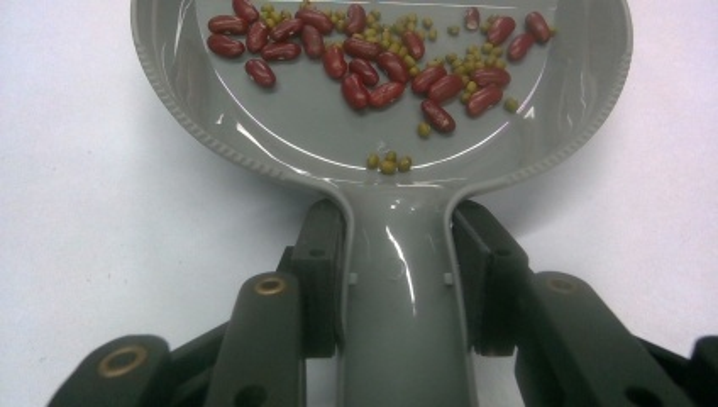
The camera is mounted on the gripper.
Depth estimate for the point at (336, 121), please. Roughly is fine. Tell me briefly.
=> The z-distance from the camera to the point at (336, 121) is 13 cm.
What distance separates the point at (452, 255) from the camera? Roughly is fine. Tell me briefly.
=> The estimated depth of the point at (452, 255) from the camera is 8 cm.
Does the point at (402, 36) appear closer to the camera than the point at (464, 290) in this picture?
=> no
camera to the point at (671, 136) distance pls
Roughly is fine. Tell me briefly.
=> In camera coordinates, the point at (671, 136) has a depth of 14 cm.
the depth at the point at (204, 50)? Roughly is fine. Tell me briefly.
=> The z-distance from the camera to the point at (204, 50) is 14 cm.
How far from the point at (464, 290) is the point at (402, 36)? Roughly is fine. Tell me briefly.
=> The distance separating the point at (402, 36) and the point at (464, 290) is roughly 11 cm.
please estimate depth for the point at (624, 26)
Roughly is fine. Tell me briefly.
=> The point at (624, 26) is at a depth of 11 cm.
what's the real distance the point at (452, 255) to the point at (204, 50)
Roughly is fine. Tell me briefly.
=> Measured point to point, the point at (452, 255) and the point at (204, 50) are 12 cm apart.
